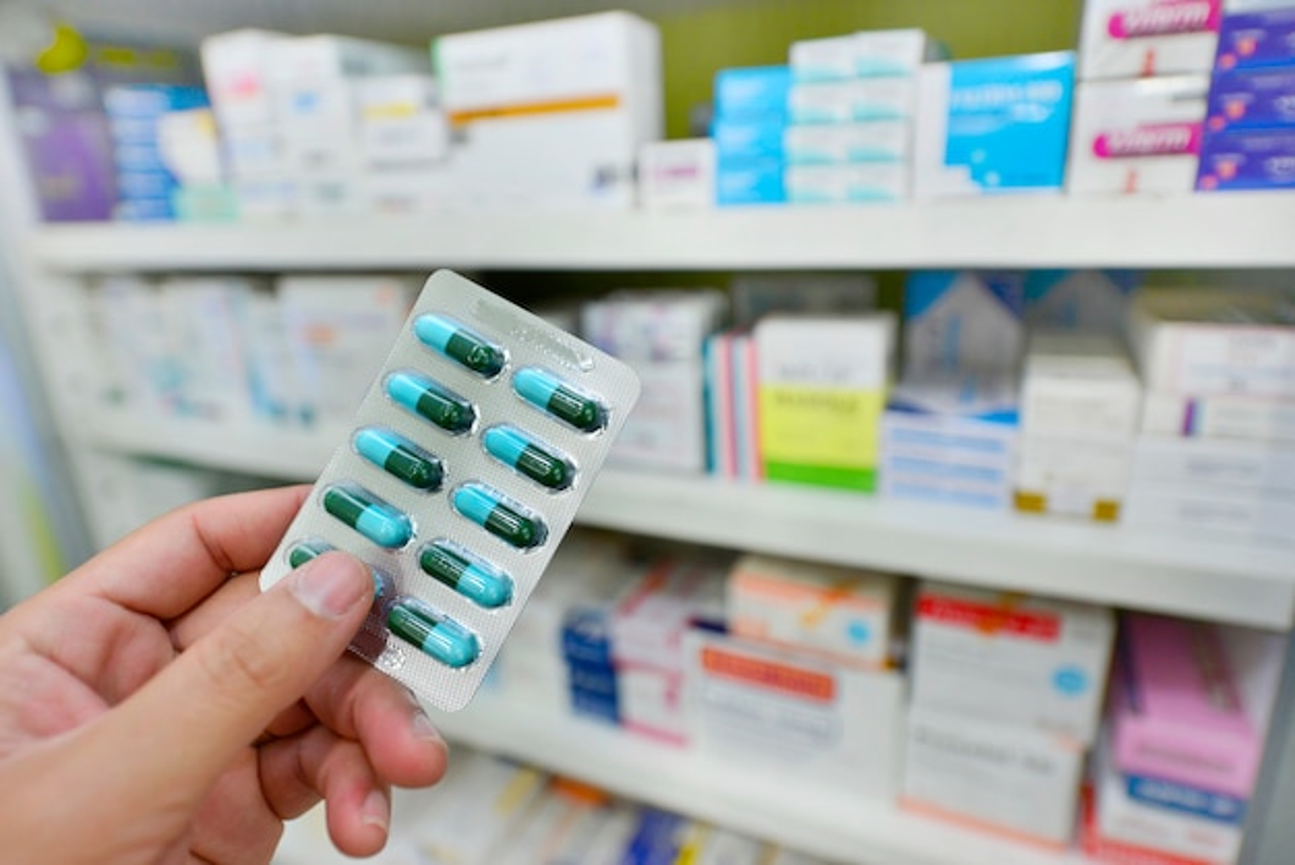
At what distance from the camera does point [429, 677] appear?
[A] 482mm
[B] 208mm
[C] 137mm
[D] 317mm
B
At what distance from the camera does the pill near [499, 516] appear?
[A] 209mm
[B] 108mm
A
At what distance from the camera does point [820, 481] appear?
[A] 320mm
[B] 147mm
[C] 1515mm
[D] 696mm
A
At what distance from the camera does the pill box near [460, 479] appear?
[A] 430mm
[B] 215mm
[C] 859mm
B
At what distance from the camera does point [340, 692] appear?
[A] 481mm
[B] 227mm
B
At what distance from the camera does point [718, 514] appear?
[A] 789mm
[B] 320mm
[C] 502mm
B
